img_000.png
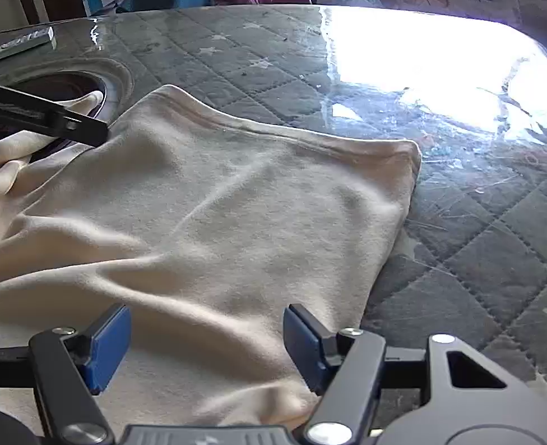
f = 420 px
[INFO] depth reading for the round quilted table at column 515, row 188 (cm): 24.9
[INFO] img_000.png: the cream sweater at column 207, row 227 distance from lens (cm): 22.9
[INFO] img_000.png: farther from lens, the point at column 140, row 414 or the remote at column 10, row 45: remote at column 10, row 45
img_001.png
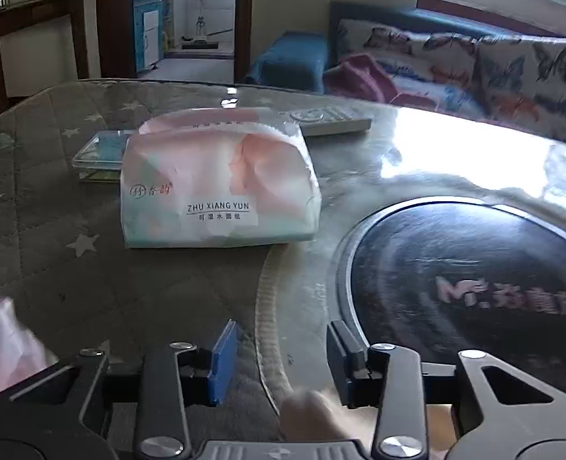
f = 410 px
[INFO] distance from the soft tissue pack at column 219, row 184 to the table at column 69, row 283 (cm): 10.5
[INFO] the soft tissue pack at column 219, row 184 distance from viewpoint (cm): 22.8
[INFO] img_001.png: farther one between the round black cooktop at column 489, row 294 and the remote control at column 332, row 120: remote control
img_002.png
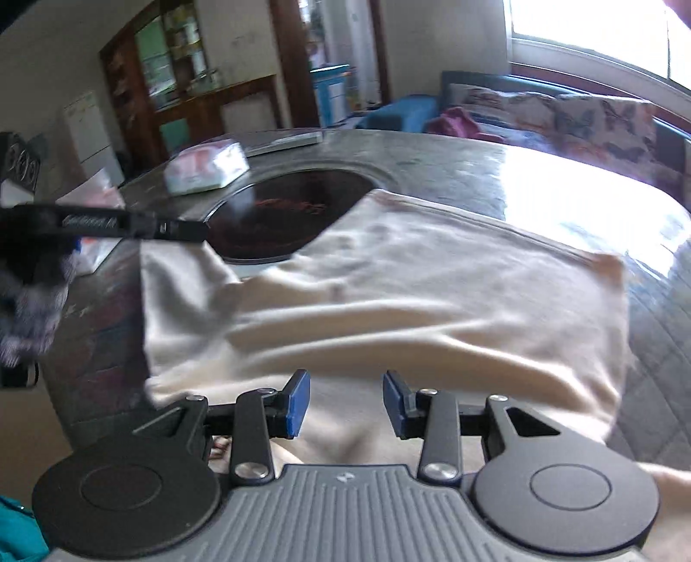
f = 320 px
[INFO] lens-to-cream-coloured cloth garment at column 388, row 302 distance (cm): 22.7
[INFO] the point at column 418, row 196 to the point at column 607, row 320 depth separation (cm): 17.3
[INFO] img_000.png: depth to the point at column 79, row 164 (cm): 26.8
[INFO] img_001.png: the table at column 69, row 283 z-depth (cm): 21.4
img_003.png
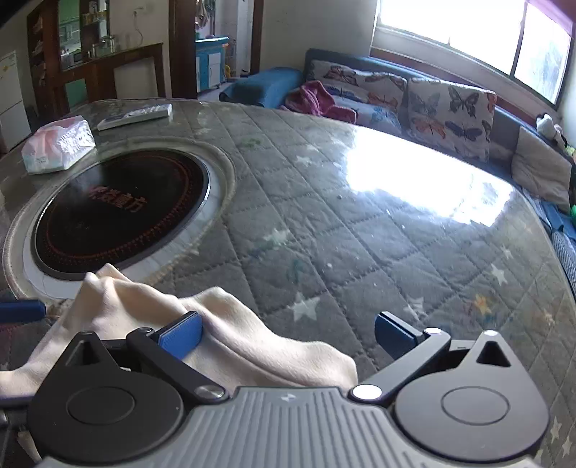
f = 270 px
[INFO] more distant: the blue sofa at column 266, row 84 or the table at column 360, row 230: blue sofa
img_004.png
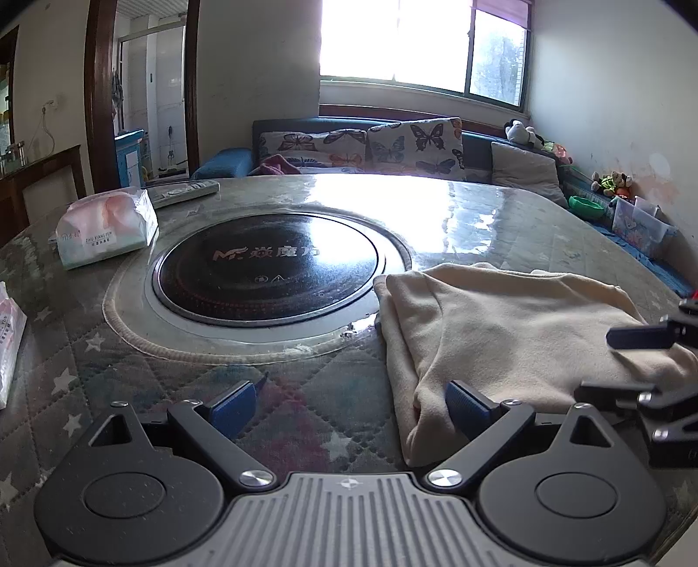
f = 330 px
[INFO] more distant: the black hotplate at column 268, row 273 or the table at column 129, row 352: black hotplate
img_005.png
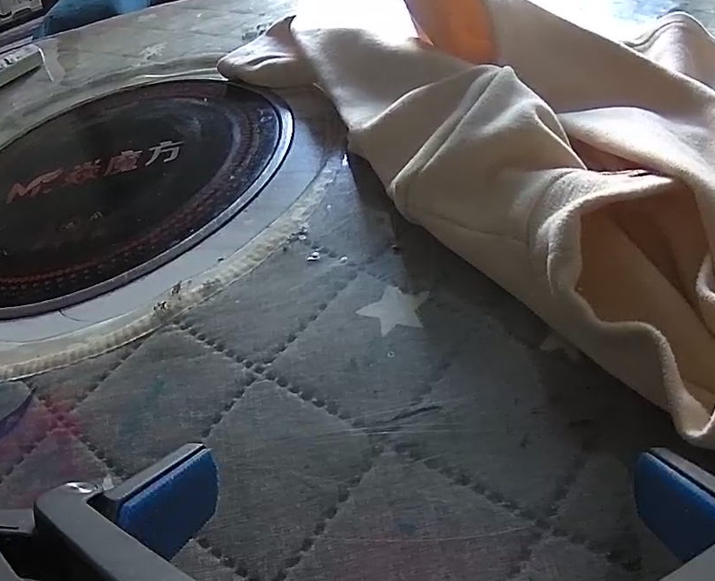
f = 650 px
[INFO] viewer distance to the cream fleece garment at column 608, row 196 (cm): 17.7
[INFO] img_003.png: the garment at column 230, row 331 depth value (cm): 13.2
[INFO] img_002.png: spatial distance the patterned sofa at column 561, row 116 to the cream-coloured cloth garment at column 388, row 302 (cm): 170.4
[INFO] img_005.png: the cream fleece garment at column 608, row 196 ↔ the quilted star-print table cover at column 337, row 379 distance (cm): 10.0
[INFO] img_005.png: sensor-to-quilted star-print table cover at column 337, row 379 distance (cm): 20.4
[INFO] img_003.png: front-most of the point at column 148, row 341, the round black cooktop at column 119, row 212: point at column 148, row 341
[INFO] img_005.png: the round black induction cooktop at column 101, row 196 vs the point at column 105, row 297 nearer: point at column 105, row 297
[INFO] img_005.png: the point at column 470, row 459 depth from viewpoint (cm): 17.5
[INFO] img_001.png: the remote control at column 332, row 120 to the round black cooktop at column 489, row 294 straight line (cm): 23.7
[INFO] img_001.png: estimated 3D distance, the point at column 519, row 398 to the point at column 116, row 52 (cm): 246.2
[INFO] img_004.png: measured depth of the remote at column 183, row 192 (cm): 44.2
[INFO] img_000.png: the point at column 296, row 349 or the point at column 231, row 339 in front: point at column 296, row 349
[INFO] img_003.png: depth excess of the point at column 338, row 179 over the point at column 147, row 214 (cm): 5.9
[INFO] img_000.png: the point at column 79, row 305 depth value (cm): 18.8
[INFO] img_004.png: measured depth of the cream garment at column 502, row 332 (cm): 19.0
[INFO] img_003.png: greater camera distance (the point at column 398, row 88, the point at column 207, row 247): point at column 398, row 88
